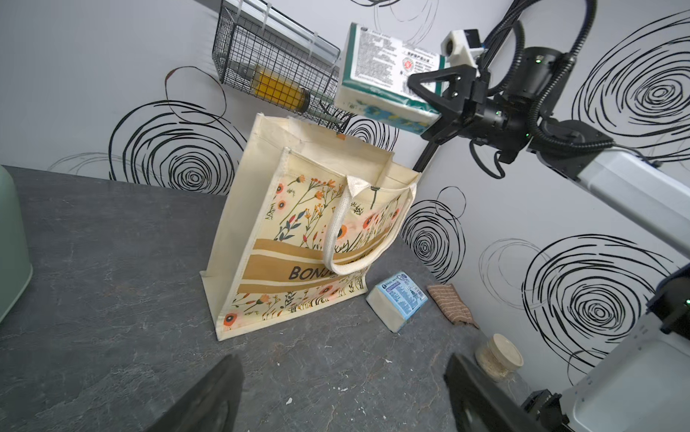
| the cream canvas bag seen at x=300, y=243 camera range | 360 mm |
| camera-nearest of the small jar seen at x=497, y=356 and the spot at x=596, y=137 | the spot at x=596, y=137 |
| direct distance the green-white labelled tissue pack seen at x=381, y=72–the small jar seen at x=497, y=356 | 633 mm |
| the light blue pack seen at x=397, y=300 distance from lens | 572 mm |
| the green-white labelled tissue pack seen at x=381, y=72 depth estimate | 325 mm |
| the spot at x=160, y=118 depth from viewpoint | 569 mm |
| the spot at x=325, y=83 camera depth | 657 mm |
